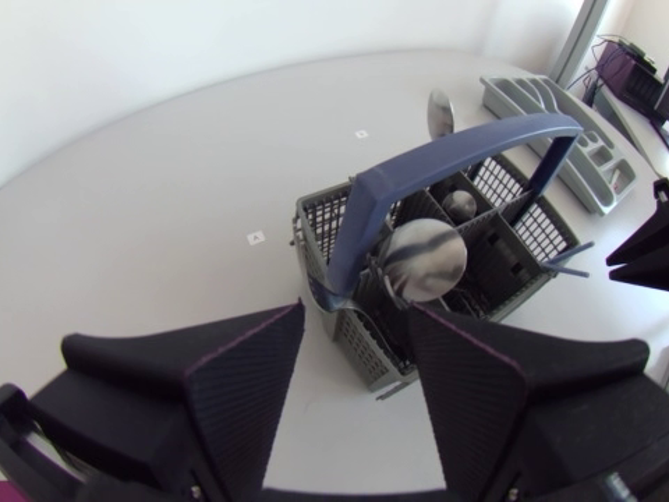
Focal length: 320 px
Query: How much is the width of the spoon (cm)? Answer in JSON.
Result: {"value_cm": 5}
